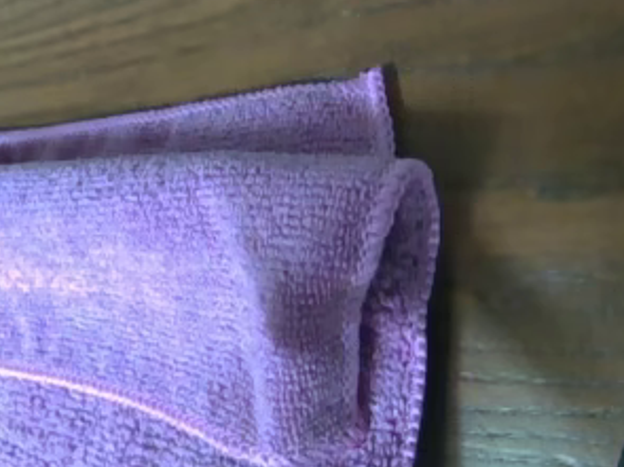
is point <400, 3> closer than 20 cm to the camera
yes
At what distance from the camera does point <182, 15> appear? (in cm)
About 18.6 cm from the camera.
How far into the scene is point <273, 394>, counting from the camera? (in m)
Approximately 0.136 m.
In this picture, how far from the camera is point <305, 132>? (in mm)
Estimated at 158 mm.
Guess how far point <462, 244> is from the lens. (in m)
0.137 m, roughly.
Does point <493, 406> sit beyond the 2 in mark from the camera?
yes
